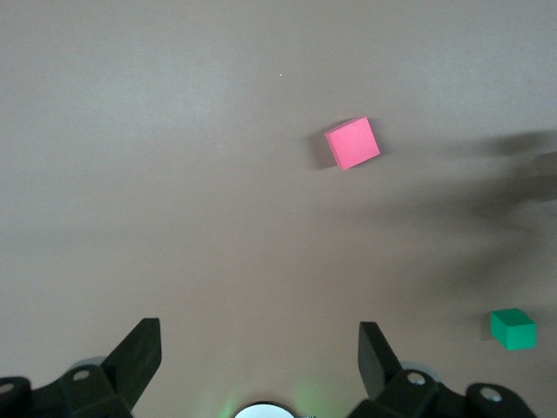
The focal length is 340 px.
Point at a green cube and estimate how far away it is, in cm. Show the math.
Position in the image: (513, 329)
Edge pixels: (513, 308), (513, 350)
Size in pixels = 350 - 308 = 42 px
Actual size: about 7.4 cm
Distance = focal length * actual size / size in pixels = 340 * 7.4 / 42 = 59.9 cm
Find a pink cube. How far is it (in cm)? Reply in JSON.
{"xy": [352, 143], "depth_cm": 49.8}
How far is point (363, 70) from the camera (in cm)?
52.6
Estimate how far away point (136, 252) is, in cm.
61.3
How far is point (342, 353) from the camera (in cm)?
66.0
